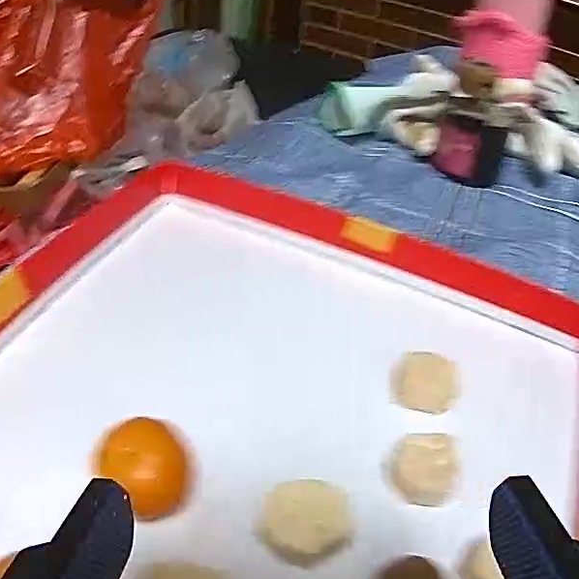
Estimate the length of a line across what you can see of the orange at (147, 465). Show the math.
True size ~ 3.2 cm
Edges: (113, 428), (181, 502)
Size in pixels = sqrt((181 - 113)**2 + (502 - 428)**2) = 100 px
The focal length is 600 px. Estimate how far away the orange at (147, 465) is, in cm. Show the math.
Distance = focal length * true size / size in pixels = 600 * 3.2 / 100 = 19.2 cm
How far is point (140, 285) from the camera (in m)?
0.28
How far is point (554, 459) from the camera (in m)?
0.24
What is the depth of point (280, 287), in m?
0.30
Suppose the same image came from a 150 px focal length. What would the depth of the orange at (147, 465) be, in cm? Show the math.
Distance = focal length * true size / size in pixels = 150 * 3.2 / 100 = 4.8 cm
